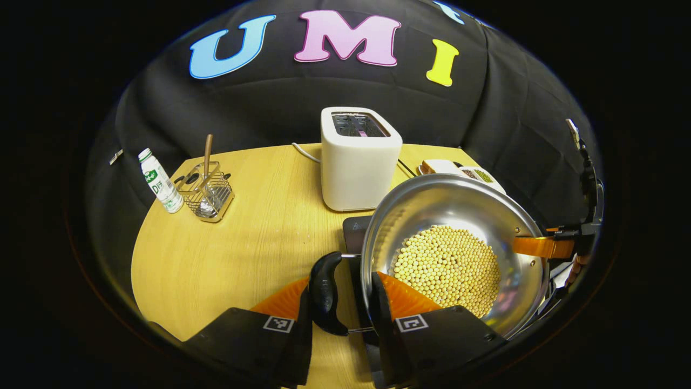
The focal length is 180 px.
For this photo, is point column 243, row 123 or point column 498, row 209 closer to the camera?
point column 498, row 209
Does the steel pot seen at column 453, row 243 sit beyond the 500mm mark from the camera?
no
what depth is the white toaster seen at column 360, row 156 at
244mm
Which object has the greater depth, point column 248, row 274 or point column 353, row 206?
point column 353, row 206
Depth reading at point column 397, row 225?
199mm
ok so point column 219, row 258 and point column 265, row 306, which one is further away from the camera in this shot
point column 219, row 258
